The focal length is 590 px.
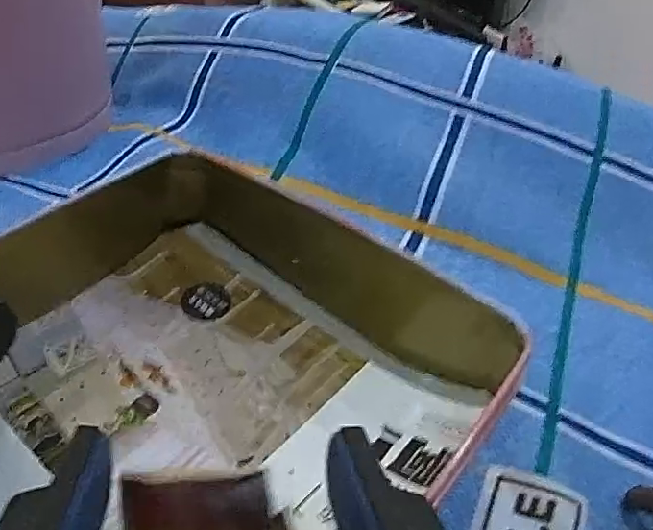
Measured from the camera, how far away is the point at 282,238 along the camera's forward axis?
0.714ft

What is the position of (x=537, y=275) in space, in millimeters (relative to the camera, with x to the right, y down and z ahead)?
(98, 4, 261)

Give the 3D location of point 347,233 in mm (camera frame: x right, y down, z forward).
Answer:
(7, -10, 195)

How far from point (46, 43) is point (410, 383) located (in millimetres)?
243

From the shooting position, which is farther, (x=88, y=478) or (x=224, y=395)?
(x=224, y=395)

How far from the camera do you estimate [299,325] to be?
0.22 meters

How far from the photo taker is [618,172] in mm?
284

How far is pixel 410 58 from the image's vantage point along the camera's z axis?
0.33 m

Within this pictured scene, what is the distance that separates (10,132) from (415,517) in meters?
0.28

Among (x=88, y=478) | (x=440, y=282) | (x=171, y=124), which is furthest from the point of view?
(x=171, y=124)

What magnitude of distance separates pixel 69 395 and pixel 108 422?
1.8 centimetres

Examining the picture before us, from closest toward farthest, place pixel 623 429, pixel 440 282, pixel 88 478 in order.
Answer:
pixel 88 478 < pixel 440 282 < pixel 623 429

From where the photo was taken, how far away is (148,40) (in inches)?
14.73

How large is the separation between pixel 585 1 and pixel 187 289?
158.1 cm

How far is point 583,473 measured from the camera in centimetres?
18.1

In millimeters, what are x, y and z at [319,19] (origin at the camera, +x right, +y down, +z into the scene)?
(0, -154, 350)

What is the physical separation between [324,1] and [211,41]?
181.2 centimetres

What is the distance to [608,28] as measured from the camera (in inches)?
53.11

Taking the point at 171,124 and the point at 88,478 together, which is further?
the point at 171,124

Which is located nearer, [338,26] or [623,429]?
[623,429]

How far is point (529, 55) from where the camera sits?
1.47 m

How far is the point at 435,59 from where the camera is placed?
324mm

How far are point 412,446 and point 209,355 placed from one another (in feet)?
0.25
